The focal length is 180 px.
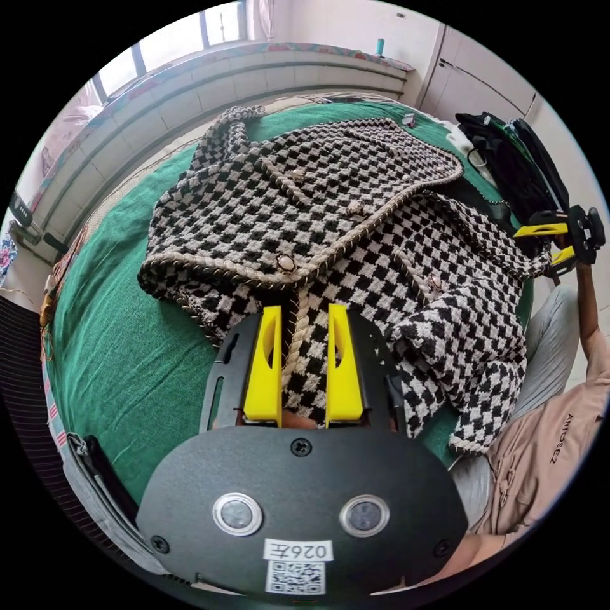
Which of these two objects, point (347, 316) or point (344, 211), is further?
point (344, 211)

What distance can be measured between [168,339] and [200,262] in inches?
3.50

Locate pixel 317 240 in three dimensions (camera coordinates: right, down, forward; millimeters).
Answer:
(9, -67, 160)

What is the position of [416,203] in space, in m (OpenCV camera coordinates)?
(0.143, -0.142, 0.184)

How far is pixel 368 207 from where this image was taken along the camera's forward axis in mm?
171

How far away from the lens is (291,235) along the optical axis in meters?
0.162

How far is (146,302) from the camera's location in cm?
15.9

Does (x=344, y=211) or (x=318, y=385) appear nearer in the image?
(x=318, y=385)

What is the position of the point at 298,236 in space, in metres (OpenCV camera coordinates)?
(-0.009, -0.071, 0.162)

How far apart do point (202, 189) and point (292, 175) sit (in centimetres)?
11.0

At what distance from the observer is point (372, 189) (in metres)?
0.184

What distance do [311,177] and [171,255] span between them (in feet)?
0.594

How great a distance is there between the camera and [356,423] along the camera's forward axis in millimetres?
62

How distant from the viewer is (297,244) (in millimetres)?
159

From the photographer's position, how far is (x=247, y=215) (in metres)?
0.169

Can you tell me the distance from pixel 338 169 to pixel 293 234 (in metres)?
0.127

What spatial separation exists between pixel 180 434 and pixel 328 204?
0.289 m

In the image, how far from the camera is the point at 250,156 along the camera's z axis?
168 millimetres

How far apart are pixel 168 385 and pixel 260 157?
28.3 centimetres

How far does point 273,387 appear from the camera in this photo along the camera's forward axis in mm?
72
